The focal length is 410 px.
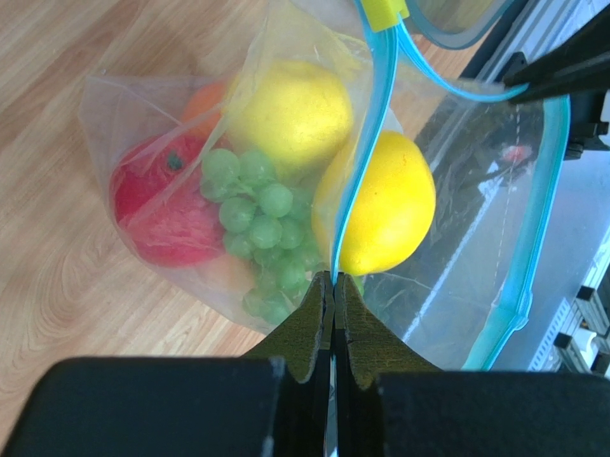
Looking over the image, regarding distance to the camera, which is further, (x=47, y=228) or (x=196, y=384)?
(x=47, y=228)

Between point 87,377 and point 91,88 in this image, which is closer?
point 87,377

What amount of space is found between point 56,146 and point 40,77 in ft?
0.139

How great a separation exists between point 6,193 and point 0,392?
133 mm

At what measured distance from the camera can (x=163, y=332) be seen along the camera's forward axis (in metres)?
0.340

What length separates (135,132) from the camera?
0.957 ft

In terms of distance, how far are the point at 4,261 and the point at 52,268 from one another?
0.026 meters

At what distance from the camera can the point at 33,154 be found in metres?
0.275

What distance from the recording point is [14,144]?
0.269 meters

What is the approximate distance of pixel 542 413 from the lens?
1.15 inches

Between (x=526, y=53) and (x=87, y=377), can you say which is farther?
(x=526, y=53)

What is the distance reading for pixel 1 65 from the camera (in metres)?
0.259

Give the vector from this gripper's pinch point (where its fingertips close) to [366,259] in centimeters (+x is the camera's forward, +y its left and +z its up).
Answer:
(6.1, -2.1, 0.4)

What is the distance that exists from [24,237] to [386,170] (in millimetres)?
237

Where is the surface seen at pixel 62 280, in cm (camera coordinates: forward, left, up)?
(29.5, 16.6, -3.6)

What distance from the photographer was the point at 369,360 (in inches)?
2.92

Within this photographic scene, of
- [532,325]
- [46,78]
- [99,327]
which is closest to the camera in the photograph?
[46,78]

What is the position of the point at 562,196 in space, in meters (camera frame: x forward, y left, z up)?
(0.675, -0.444, 0.055)

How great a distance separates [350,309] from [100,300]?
261 mm

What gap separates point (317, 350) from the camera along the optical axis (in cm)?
8.1

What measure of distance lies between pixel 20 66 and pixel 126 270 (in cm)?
14.6

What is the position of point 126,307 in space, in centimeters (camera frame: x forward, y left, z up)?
(32.1, 13.4, -6.0)

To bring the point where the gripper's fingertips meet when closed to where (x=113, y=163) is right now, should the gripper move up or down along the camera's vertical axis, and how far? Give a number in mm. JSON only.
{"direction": "up", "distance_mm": 65}

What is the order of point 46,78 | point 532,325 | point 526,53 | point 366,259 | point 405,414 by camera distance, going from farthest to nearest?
1. point 532,325
2. point 526,53
3. point 46,78
4. point 366,259
5. point 405,414

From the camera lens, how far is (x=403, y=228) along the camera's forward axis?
0.683ft

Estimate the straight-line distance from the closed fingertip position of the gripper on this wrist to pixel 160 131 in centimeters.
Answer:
20.0

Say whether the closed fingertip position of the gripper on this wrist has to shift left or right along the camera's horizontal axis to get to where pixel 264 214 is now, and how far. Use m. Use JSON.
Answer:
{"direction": "left", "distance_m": 0.033}
